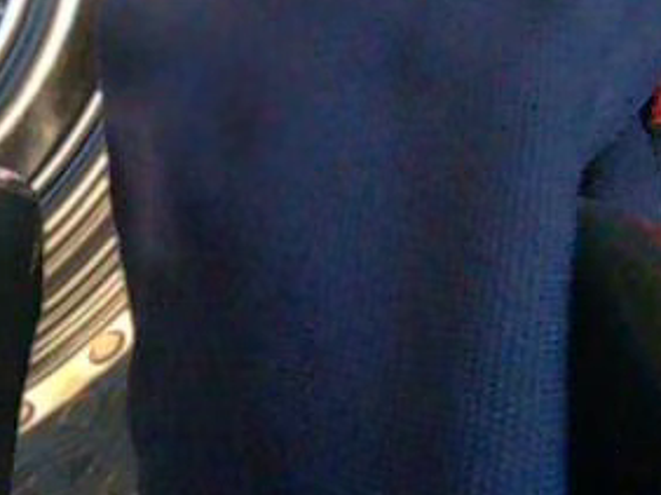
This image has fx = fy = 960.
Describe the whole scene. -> A dark blue textured cloth fills most of the view, with shiny curved metal ridges visible behind it on the left. Dark shapes stand at the left and right edges, and there is a small patch of red at the upper right. The image is blurry and rather dim.
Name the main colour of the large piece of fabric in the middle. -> Dark navy blue.
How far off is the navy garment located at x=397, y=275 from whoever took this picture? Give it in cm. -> 7.6 cm
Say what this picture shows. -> A close-up of dark blue ribbed or knitted fabric hanging in front of a shiny, curved metal object.
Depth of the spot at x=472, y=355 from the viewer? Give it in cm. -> 7.2 cm
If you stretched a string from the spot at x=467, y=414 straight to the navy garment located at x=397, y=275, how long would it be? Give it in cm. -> 1.1 cm
